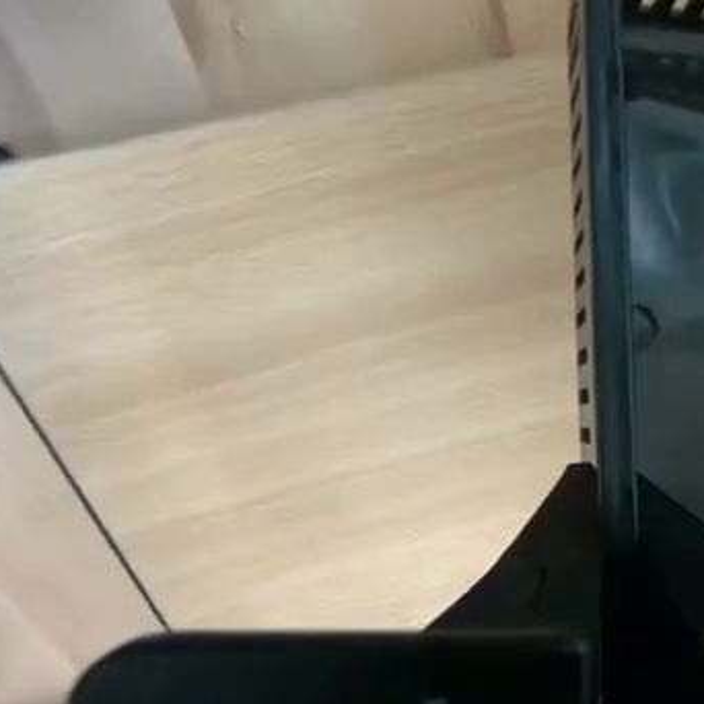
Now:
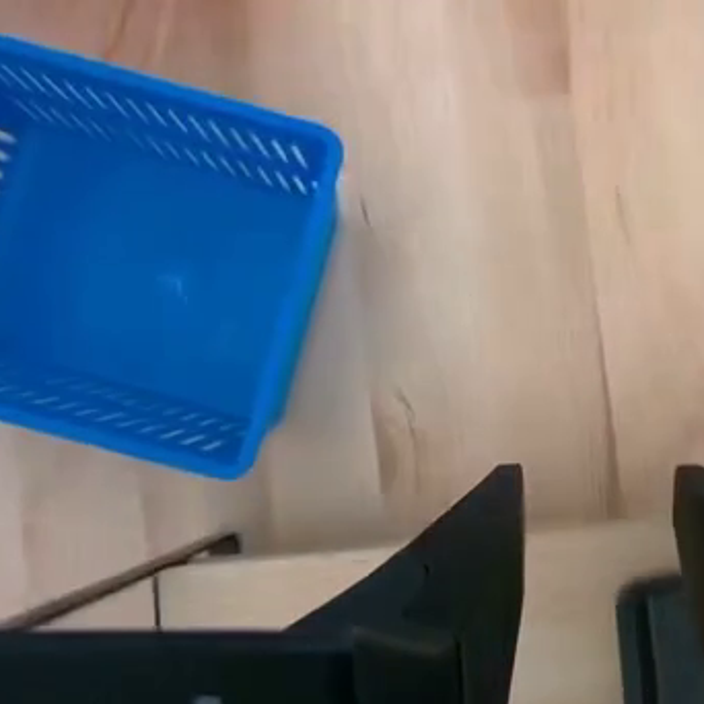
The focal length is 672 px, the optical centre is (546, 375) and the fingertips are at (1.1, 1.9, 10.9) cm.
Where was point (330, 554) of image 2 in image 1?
[152, 140]
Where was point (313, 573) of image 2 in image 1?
[131, 168]
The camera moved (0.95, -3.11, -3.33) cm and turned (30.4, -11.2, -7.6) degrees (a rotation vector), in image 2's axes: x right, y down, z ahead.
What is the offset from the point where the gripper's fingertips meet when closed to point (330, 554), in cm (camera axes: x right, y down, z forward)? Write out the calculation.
Same point in image 1: (152, 140)
Lens distortion: small
Without the rotation = (152, 140) rotated by (-30.4, 11.2, 7.6) degrees = (335, 476)
Shift in y = 476 - 554 = -78 px
Pixels from centre = 476 - 375 = 101 px
Depth = (focal length · move down - pixels from centre · move ahead) / shift = (672 · (-3.11) - 101 · (-3.33)) / (-78) = (-2089.92 - (-336.33)) / (-78) = -1753.59 / (-78) = 22.5 cm
Right of the camera = (x - centre x) · depth / focal length = (330 - 546) · 22.5 / 672 = -7.2 cm
Down from the camera = (y - centre y) · depth / focal length = (554 - 375) · 22.5 / 672 = 6.0 cm
Offset = (right, down, depth) - fingertips = (-7.2, 6.0, 22.5) - (1.1, 1.9, 10.9) = (-8.3, 4.1, 11.6) cm
Would closing now pinch that exact spot? no
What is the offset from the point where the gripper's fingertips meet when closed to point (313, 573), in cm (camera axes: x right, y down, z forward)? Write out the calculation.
Same point in image 1: (131, 168)
Lens distortion: small
Without the rotation = (131, 168) rotated by (-30.4, 11.2, 7.6) degrees = (310, 496)
Shift in y = 496 - 573 = -77 px
Pixels from centre = 496 - 375 = 121 px
Depth = (focal length · move down - pixels from centre · move ahead) / shift = (672 · (-3.11) - 121 · (-3.33)) / (-77) = (-2089.92 - (-402.93)) / (-77) = -1686.99 / (-77) = 21.9 cm
Right of the camera = (x - centre x) · depth / focal length = (313 - 546) · 21.9 / 672 = -7.6 cm
Down from the camera = (y - centre y) · depth / focal length = (573 - 375) · 21.9 / 672 = 6.5 cm
Offset = (right, down, depth) - fingertips = (-7.6, 6.5, 21.9) - (1.1, 1.9, 10.9) = (-8.7, 4.6, 11.0) cm
Would closing now pinch that exact spot? no
